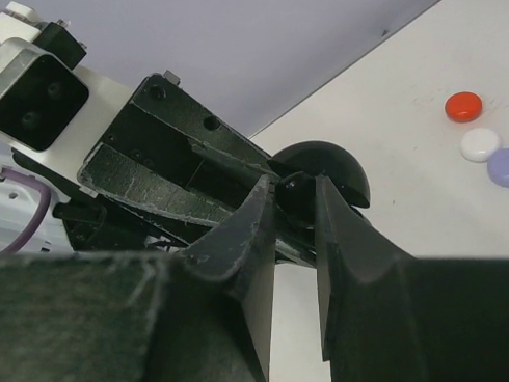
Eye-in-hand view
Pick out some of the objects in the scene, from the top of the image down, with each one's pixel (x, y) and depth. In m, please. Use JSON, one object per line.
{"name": "red round disc", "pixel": [462, 106], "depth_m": 0.554}
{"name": "white round disc", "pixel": [477, 144], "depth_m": 0.507}

